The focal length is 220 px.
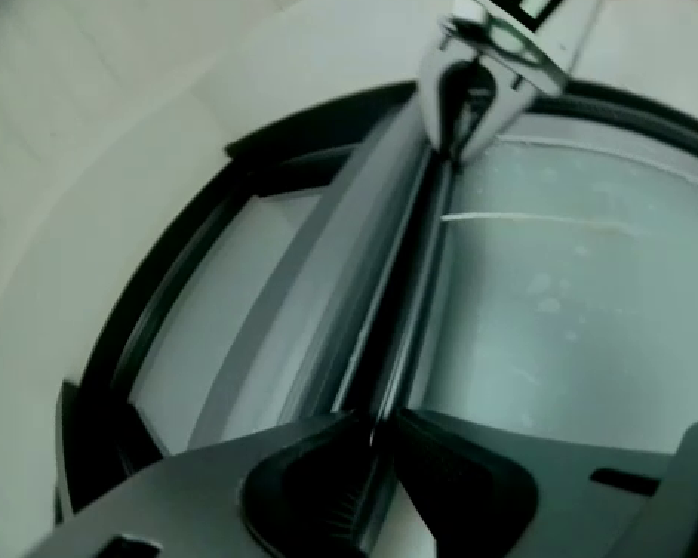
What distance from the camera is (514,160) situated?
288mm

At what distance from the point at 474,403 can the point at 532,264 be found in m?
0.152

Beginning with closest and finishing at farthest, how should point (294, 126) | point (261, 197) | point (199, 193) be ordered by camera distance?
1. point (294, 126)
2. point (199, 193)
3. point (261, 197)

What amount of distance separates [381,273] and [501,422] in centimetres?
14.8

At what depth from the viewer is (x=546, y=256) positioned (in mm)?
181

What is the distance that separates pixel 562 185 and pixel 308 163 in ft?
2.068

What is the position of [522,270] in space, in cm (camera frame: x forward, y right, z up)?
(18.5, 17.2, 1.3)

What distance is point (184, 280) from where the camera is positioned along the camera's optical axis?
0.601m

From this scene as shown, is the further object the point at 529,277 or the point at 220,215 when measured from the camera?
the point at 220,215

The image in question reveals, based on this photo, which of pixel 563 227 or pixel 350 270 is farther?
pixel 563 227

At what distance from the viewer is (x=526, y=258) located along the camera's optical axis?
0.190 m

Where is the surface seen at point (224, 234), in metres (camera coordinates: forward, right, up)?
(0.690, -0.398, 0.147)

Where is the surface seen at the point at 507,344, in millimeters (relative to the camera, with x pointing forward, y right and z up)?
(153, 132, -53)

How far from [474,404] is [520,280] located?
12.8 centimetres

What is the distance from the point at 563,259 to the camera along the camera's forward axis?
171mm

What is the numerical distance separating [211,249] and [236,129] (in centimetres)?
42.4

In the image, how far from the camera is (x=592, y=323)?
0.127 meters

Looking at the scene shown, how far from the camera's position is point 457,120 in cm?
17.1

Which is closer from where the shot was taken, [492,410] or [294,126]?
[492,410]

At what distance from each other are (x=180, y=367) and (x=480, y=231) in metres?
0.612

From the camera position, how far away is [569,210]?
199 mm

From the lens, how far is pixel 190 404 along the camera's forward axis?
350 mm

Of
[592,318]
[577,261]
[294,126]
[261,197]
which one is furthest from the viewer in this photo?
[261,197]
